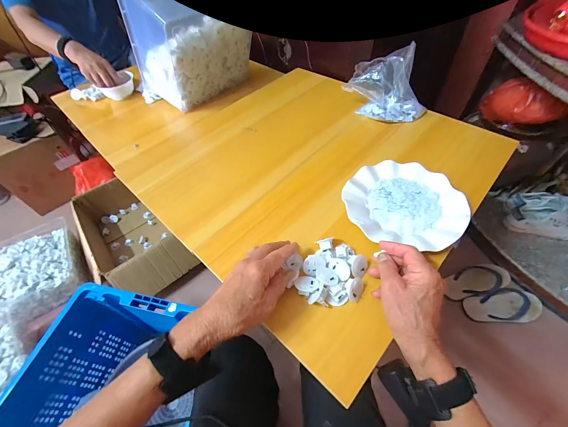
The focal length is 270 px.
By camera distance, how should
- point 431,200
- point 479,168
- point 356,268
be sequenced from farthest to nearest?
point 479,168 > point 431,200 > point 356,268

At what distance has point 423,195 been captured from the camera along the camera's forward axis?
0.452 meters

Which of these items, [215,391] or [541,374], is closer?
[215,391]

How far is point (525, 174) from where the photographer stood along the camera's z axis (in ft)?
3.554

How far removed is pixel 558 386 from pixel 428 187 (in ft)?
2.474

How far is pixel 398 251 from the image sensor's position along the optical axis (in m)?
0.351

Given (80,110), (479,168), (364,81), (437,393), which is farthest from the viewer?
(80,110)

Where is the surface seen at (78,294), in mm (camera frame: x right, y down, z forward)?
(-501, 197, 651)

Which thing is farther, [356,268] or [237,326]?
[356,268]

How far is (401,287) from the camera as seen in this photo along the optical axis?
30.5 centimetres

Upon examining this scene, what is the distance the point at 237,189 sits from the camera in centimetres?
51.7

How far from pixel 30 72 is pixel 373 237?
164.8cm

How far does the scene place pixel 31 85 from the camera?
1175 mm

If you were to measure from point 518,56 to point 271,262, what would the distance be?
0.967 meters

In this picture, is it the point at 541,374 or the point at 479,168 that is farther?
the point at 541,374

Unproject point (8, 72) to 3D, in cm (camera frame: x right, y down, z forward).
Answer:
(-121.0, -61.9, 117.3)

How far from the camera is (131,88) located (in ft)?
2.797

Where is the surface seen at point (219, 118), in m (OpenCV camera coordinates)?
(-0.160, -0.237, 0.664)

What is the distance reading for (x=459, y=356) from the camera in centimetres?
79.5

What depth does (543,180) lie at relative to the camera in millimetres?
1084

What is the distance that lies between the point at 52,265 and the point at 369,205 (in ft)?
3.467

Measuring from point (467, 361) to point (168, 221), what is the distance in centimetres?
91.0

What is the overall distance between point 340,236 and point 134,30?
0.696 metres
